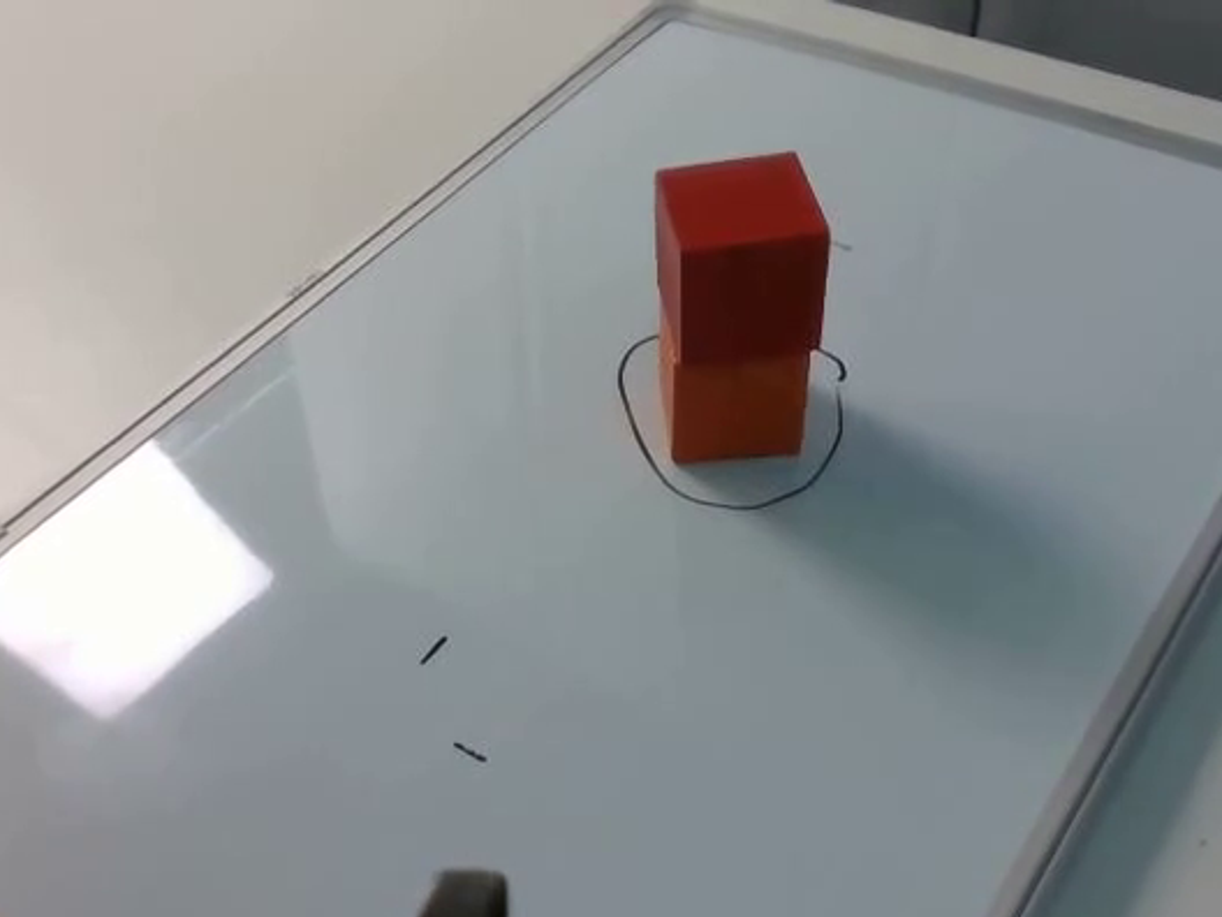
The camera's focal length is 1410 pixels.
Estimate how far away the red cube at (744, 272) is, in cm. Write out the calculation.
Physical size ≈ 6.6 cm
Endpoints: (738, 161), (750, 357)
Apparent size = √((750 - 738)² + (357 - 161)²) = 196 px
Distance from the camera = focal length × physical size / apparent size = 1410 × 6.6 / 196 = 47.5 cm
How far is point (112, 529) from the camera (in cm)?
53.9
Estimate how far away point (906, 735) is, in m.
0.45
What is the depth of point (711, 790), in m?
0.44
